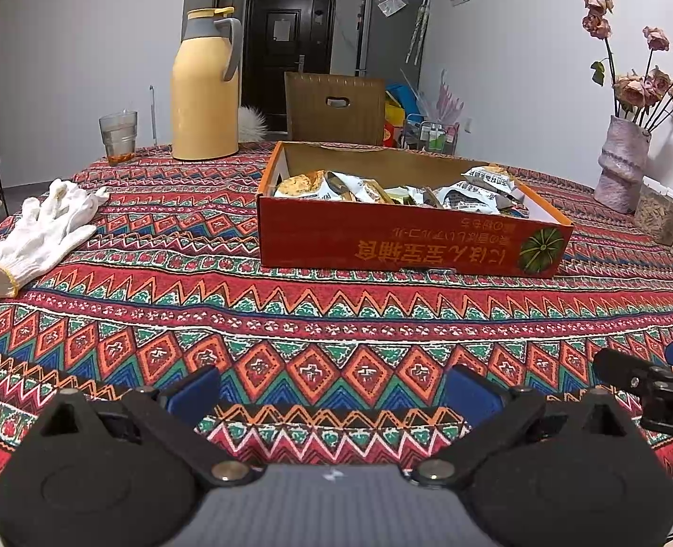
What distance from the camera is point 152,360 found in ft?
0.684

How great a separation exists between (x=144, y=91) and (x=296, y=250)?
9.317 ft

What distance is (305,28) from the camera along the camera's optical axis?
3.845 metres

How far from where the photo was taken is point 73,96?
2.123m

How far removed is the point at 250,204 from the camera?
442 millimetres

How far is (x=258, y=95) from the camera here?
14.102 feet

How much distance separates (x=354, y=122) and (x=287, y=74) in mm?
308

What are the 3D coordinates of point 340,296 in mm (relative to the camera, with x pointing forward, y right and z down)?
(291, 3, 19)

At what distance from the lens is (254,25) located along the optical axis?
3752mm

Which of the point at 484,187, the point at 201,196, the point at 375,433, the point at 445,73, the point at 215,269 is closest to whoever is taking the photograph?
the point at 375,433

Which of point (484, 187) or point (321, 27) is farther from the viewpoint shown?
point (321, 27)

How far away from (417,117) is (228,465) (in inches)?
108.59

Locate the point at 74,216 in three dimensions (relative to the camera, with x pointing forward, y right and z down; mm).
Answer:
(344, -321, -72)

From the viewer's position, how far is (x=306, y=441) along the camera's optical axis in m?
0.174

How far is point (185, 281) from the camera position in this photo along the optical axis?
0.288 meters

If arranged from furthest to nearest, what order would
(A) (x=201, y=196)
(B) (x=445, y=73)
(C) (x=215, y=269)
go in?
(B) (x=445, y=73)
(A) (x=201, y=196)
(C) (x=215, y=269)

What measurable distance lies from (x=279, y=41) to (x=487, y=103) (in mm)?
3528

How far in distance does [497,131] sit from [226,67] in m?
1.465

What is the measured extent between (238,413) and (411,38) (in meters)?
3.279

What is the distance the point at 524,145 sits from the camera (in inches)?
52.02

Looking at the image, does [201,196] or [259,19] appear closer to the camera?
[201,196]

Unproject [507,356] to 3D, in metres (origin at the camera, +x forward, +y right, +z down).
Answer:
(0.242, 0.131, 0.063)

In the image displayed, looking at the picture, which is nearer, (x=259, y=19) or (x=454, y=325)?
(x=454, y=325)
